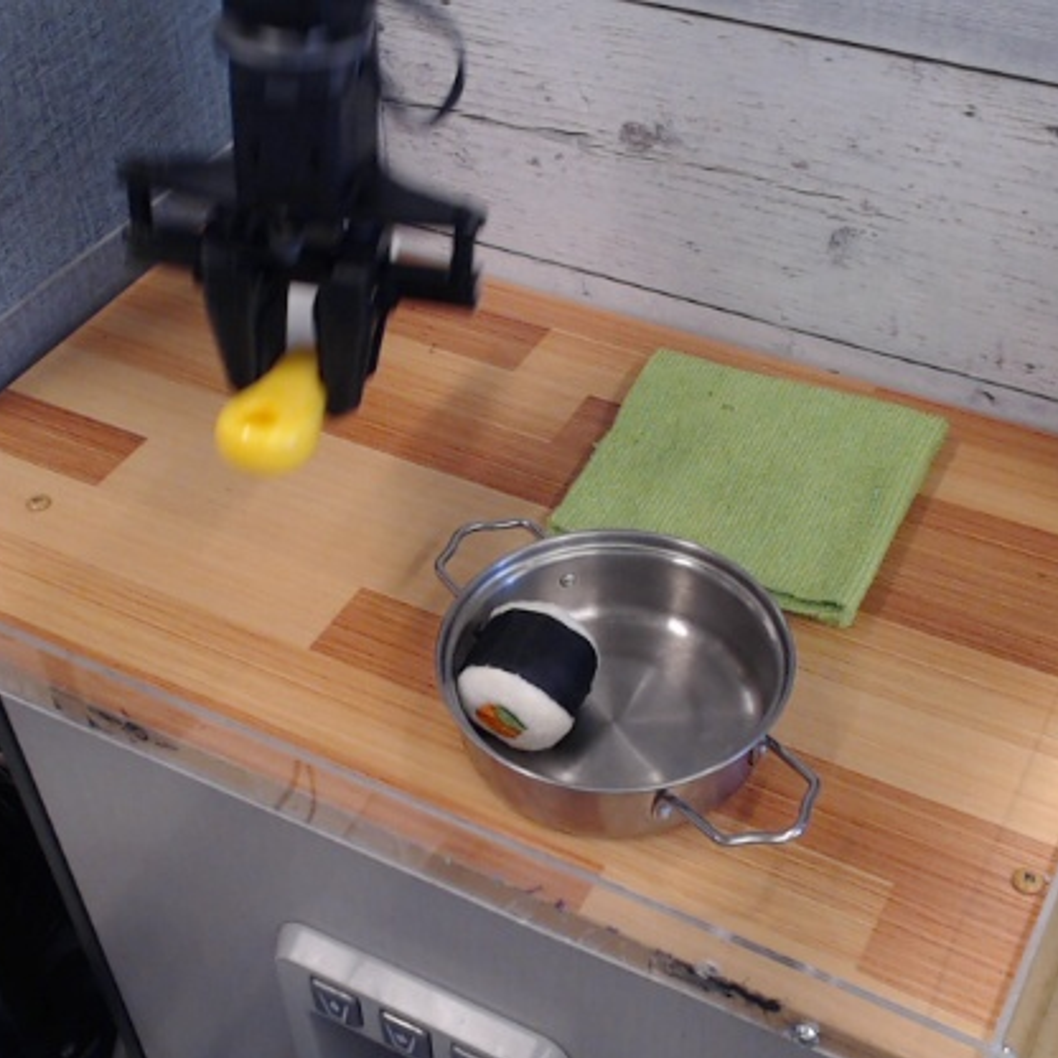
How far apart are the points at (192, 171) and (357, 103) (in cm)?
5.1
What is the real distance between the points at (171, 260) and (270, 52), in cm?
8.0
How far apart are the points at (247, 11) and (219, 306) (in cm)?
8.4
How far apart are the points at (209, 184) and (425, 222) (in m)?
0.062
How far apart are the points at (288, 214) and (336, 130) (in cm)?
2.7
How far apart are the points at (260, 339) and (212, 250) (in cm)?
3.4
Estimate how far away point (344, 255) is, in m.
0.438
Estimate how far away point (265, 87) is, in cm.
39.8
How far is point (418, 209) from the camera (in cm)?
42.3
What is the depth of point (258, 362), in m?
0.457
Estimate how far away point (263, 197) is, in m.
0.418
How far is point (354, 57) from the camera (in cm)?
39.3
